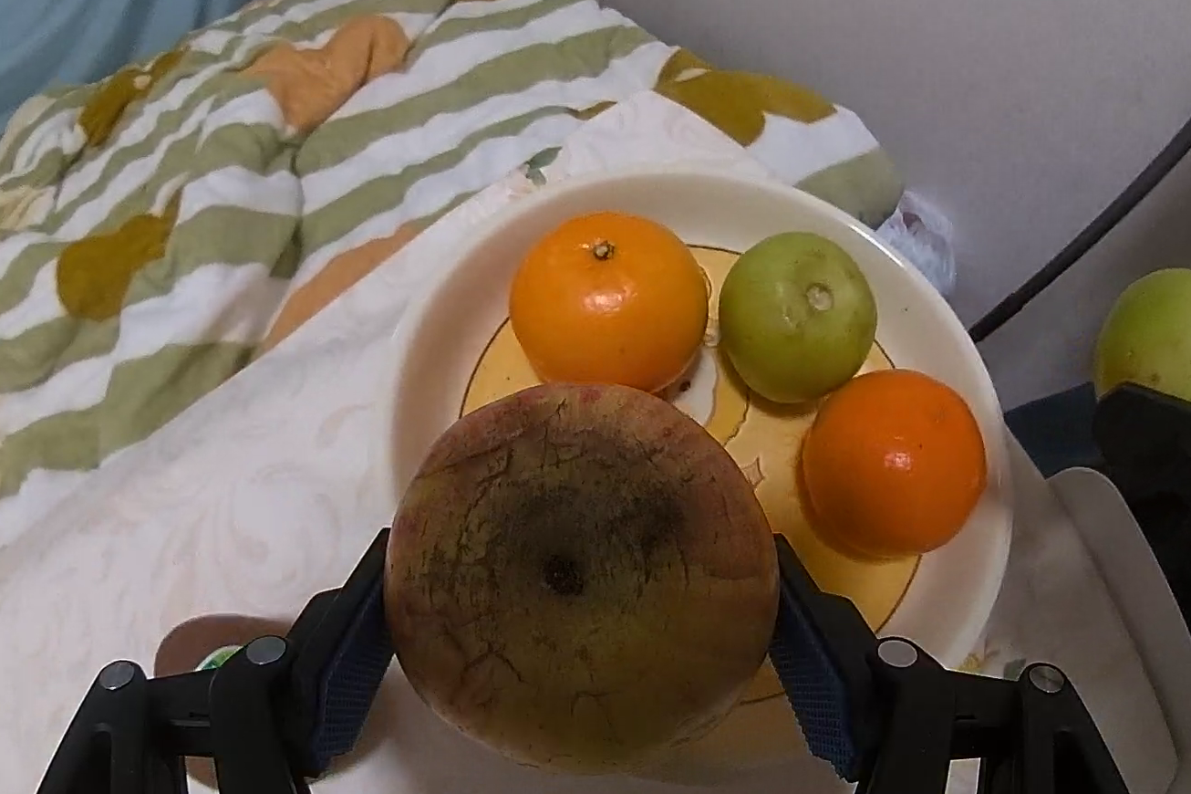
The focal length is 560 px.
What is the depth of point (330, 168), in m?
0.51
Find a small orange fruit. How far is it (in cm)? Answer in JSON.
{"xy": [611, 297], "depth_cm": 14.5}
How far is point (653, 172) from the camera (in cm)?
19.2
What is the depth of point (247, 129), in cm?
45.5
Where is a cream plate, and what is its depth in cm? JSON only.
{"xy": [459, 356], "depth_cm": 17.3}
